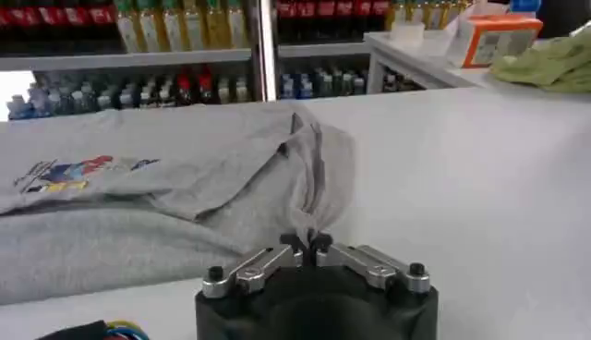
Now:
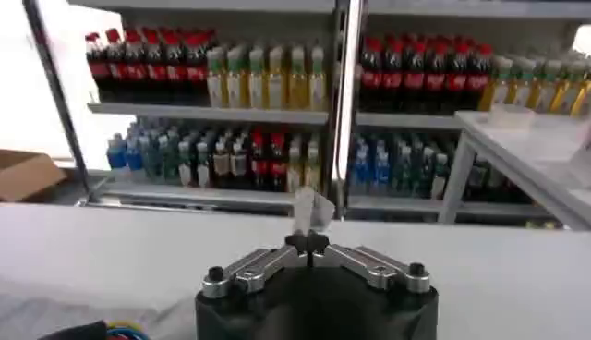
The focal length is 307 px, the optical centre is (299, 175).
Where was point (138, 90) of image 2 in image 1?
[34, 39]
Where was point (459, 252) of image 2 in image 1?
[370, 109]
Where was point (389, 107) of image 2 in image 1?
[307, 38]
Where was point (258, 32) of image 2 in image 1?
out of view
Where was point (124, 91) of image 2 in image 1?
[14, 41]
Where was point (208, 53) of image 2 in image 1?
out of view
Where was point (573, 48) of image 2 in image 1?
out of view
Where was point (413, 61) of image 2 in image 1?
out of view
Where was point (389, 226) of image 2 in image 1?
[317, 102]
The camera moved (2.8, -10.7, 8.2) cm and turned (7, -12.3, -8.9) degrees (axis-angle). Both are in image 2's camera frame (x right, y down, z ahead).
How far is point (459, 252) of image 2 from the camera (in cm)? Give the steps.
Match in image 1: (370, 109)
Lens distortion: small
With the camera's turn undone = (370, 109) rotated by (-7, 12.3, 8.9) degrees = (449, 161)
Parallax in y = 161 - 252 = -91 px
Pixels from centre = 161 - 175 = -14 px
Depth = (focal length * move down - pixels from centre * move ahead) / parallax = (307 * (-10.7) - (-14) * 8.2) / (-91) = (-3284.9 - (-114.8)) / (-91) = -3170.1 / (-91) = 34.8 cm
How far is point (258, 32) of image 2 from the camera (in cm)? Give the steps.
Match in image 1: out of view, so can't triangulate
Estimated depth: about 130.0 cm
